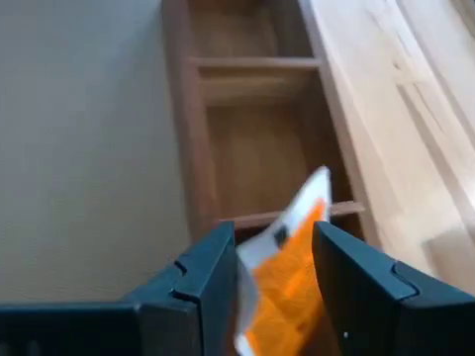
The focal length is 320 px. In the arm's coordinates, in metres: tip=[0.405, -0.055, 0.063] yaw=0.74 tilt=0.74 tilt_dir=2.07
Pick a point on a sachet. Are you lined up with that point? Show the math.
Sachet: at (307, 203)
Spot straight below the gripper: (276, 235)
Error right in the image ≈ 0.013 m
Error up in the image ≈ 0.013 m
Image right, in the arm's axes = (cos(yaw), sin(yaw)) = (cos(0.74), sin(0.74)) = (0.738, 0.674)
Image up, in the arm's axes = (-sin(yaw), cos(yaw)) = (-0.674, 0.738)
Move = error right × image right + error up × image up = 0.013 × (0.738, 0.674) + 0.013 × (-0.674, 0.738) = (0.001, 0.018) m
Goal = tip + move = (0.405, -0.055) + (0.001, 0.018) = (0.406, -0.037) m
Length of the move = √(0.001² + 0.018²) = 0.018 m
Lined up (within 0.02 m)? 0.018 < 0.02, so yes
